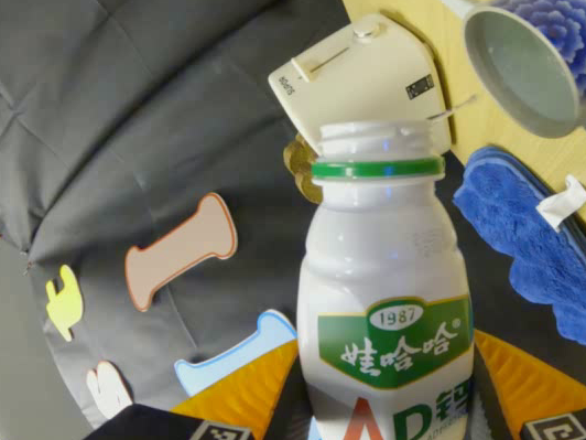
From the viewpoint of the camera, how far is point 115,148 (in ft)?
1.985

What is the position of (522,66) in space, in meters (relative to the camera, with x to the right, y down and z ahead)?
(0.082, -0.064, 0.098)

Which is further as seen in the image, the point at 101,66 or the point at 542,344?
the point at 101,66

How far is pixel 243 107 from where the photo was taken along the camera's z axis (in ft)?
1.666

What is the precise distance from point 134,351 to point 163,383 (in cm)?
9.7

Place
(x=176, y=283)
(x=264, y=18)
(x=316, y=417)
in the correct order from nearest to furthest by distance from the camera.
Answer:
(x=316, y=417) < (x=264, y=18) < (x=176, y=283)

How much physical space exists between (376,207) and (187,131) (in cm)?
50.9

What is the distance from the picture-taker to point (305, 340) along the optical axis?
0.349 feet

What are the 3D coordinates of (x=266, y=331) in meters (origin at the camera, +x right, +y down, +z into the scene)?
(-0.050, 0.200, 0.538)

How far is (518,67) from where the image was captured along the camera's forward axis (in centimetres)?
10.0

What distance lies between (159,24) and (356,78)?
1.347ft

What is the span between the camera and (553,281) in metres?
0.264

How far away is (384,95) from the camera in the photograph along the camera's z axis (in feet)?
0.980

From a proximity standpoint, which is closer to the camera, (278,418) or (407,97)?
(278,418)

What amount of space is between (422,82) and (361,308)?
28.7cm

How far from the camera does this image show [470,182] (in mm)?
333

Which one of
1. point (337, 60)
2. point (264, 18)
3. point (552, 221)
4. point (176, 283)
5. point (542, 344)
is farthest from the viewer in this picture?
point (176, 283)

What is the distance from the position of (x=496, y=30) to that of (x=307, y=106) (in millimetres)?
222

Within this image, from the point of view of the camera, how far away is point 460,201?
1.307 ft

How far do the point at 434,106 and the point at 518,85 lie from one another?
23.8 cm

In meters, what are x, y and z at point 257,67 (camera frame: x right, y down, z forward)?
(-0.065, -0.256, 0.489)

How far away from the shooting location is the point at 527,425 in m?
0.061
